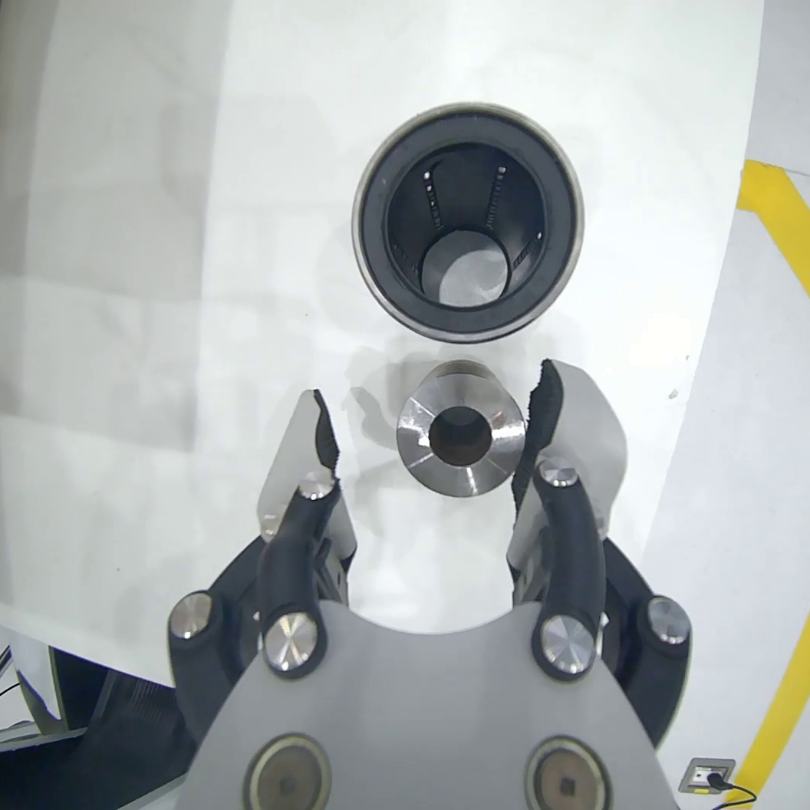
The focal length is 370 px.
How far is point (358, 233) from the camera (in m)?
0.080
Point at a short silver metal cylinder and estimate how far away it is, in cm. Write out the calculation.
Pixel: (459, 429)
Endpoints: (417, 389), (506, 478)
Span in the image = √((506 − 417)² + (478 − 389)²) = 126 px
True span ≈ 3.6 cm
Distance from the camera = focal length × true span ÷ span in the image = 370 × 3.6 ÷ 126 = 10.6 cm
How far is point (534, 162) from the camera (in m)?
0.074
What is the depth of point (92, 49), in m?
0.143
